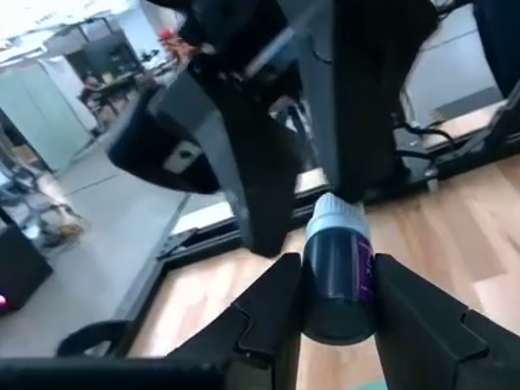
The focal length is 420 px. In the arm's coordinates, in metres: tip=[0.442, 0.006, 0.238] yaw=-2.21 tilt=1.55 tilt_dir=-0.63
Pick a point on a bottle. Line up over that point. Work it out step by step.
Bottle: at (338, 256)
Where the gripper would land: (344, 277)
Gap right in the picture ≈ 0.003 m
Gap up in the picture ≈ -0.007 m (measured parallel to the ground, though from here the point appears above the landing spot)
Picture right, in the arm's axes = (cos(yaw), sin(yaw)) = (cos(-2.21), sin(-2.21)) = (-0.597, -0.803)
Picture up, in the arm's axes = (-sin(yaw), cos(yaw)) = (0.803, -0.597)
Move = gap right × picture right + gap up × picture up = 0.003 × (-0.597, -0.803) + (-0.007) × (0.803, -0.597) = (-0.007, 0.002) m
New position = tip + move = (0.442, 0.006) + (-0.007, 0.002) = (0.435, 0.008) m
Distance to move = √((-0.007)² + 0.002²) = 0.007 m
Lined up before moving (within 0.02 m)? 0.007 < 0.02, so yes
